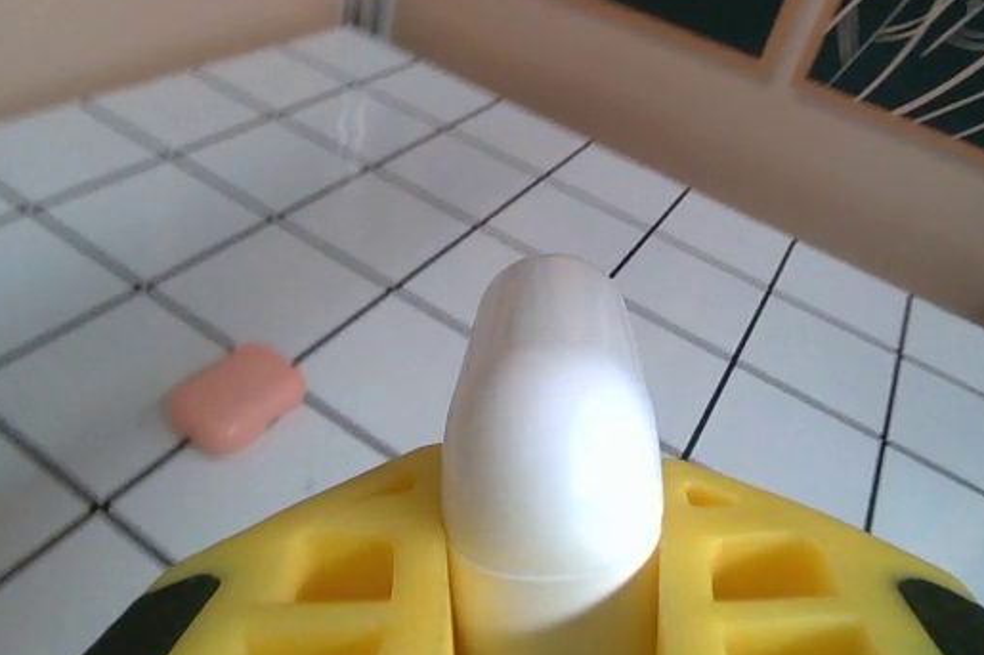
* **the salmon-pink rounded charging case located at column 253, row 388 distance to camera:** 36 cm
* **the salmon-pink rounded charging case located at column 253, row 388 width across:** 6 cm
